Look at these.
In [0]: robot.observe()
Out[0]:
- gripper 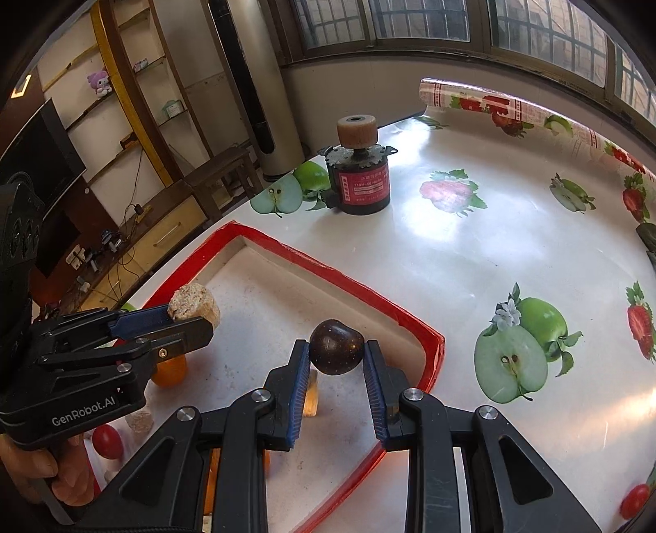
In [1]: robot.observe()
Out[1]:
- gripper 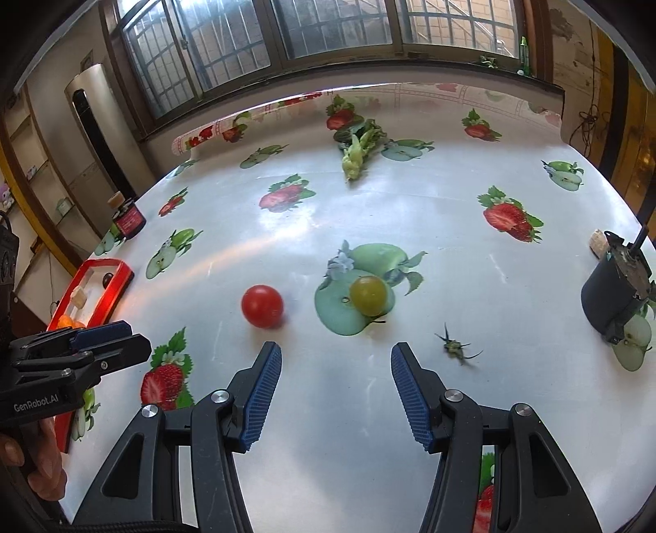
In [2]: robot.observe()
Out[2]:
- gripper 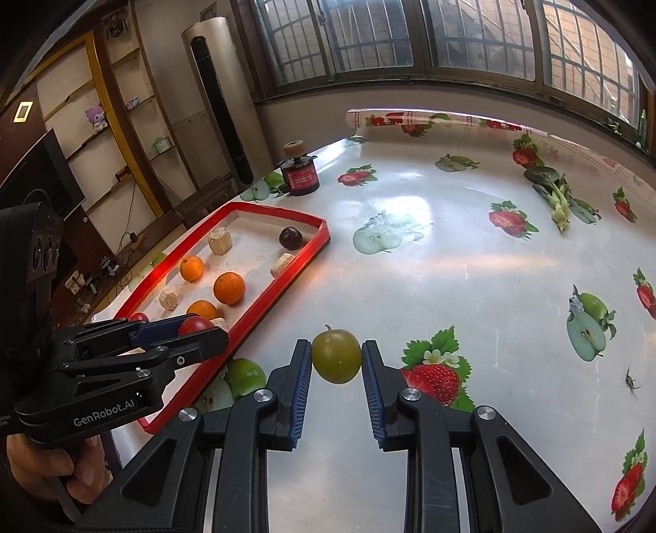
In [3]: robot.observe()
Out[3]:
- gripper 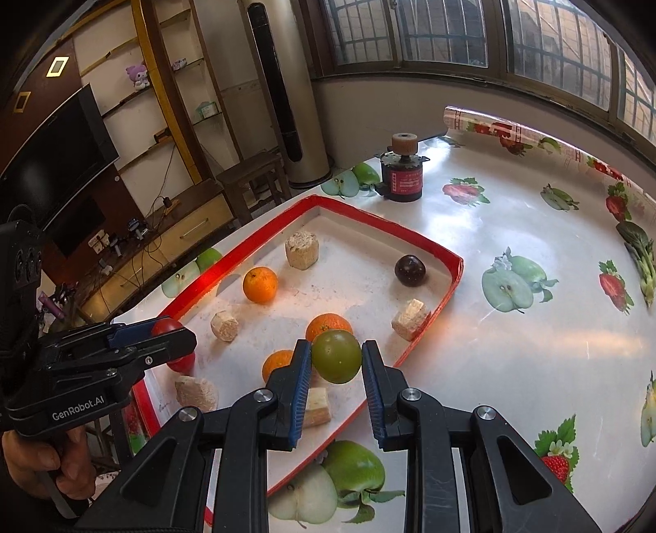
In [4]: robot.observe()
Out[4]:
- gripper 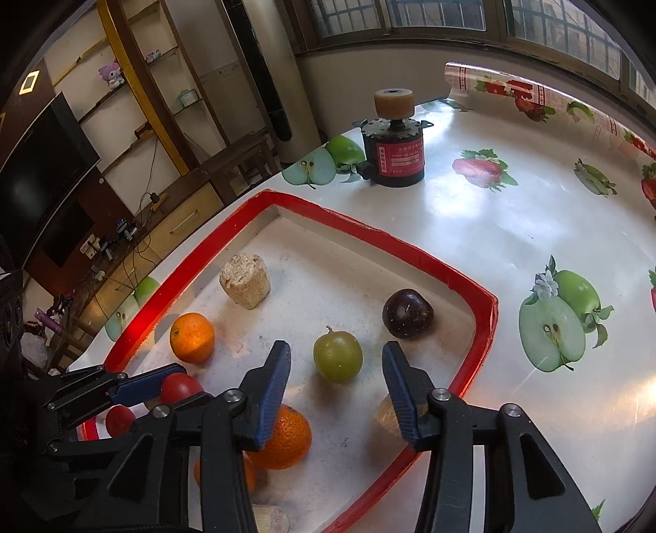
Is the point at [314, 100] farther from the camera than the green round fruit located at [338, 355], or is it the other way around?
point at [314, 100]
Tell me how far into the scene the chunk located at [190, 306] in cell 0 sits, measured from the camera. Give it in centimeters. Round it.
14
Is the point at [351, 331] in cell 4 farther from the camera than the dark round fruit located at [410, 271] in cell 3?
No.
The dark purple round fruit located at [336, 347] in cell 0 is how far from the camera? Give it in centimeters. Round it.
11
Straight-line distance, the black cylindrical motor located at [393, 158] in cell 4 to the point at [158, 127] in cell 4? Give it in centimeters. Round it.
185
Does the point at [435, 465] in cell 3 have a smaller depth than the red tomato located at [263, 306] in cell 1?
Yes.
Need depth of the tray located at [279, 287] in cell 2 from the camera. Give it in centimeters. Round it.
25
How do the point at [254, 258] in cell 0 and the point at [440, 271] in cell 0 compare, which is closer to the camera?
point at [440, 271] in cell 0
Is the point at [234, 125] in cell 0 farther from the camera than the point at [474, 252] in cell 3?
Yes.
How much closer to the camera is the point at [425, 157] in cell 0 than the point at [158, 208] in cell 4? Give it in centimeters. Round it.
109
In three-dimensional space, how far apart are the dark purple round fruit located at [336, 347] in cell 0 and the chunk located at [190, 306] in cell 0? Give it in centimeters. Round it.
10
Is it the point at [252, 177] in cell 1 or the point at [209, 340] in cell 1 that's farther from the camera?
point at [252, 177] in cell 1
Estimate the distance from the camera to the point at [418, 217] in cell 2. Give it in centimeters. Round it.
31
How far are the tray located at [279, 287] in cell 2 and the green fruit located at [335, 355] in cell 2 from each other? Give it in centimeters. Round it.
15
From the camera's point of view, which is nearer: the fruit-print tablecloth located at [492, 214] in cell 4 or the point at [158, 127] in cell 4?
fruit-print tablecloth located at [492, 214] in cell 4
